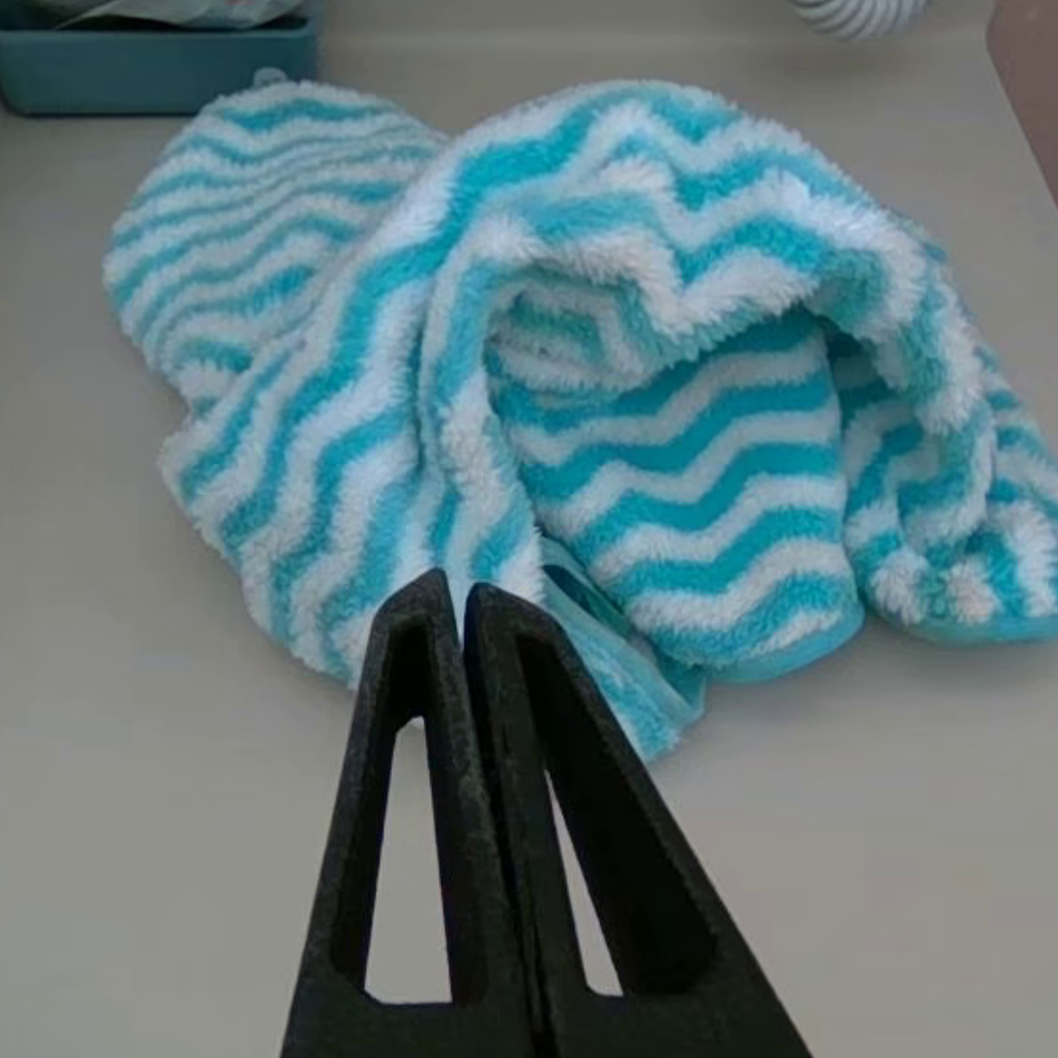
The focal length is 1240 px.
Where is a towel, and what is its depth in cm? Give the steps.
Location: (568, 350)
Edge pixels: (182, 506), (947, 272)
Apparent size = √((947 − 182)² + (506 − 272)²) = 800 px
Physical size ≈ 18.2 cm
Depth = focal length × physical size / apparent size = 1240 × 18.2 / 800 = 28.2 cm
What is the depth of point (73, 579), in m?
0.33
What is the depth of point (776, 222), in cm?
24.7
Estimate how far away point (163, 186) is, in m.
0.35
